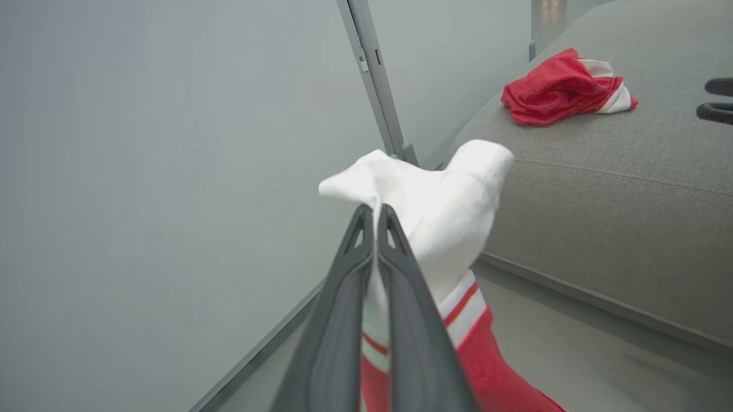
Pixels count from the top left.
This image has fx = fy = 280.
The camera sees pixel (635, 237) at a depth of 14.2 inches.
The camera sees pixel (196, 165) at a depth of 19.0 inches.
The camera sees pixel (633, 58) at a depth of 19.8 inches.
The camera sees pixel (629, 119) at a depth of 15.4 inches.
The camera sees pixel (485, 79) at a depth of 40.5 inches.
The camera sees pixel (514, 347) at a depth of 21.3 inches.
